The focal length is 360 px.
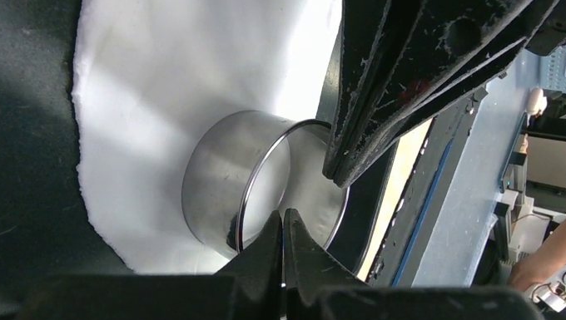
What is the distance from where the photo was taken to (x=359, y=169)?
5.35 inches

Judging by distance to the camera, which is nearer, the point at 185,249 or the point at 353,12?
the point at 353,12

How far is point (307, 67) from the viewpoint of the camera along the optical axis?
0.581 feet

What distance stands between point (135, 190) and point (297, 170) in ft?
0.28

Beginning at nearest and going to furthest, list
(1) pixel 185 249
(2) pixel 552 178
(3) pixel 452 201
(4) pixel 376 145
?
(4) pixel 376 145 → (1) pixel 185 249 → (3) pixel 452 201 → (2) pixel 552 178

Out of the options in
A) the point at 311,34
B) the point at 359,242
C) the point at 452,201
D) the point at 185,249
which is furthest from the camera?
the point at 452,201

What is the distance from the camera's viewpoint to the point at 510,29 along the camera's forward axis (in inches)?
4.26

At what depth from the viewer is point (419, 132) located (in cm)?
33.6

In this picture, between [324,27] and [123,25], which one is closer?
[123,25]

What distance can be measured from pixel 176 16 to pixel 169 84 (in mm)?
23

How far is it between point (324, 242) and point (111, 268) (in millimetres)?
94

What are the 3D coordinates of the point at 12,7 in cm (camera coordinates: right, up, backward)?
(-6.8, 3.8, -9.1)

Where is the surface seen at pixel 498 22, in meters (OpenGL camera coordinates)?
(0.045, 0.029, -0.075)

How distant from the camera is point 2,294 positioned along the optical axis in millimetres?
102

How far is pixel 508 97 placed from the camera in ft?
1.97

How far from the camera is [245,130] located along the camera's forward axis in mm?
140

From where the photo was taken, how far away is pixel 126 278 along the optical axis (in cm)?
3.5

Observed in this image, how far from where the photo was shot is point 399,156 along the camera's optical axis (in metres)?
0.31

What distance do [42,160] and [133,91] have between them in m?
0.03

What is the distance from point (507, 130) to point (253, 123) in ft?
2.22

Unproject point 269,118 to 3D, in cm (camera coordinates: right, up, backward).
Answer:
(-0.6, 1.7, -14.7)

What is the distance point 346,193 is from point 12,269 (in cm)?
13.1

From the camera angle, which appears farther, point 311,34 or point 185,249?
point 311,34
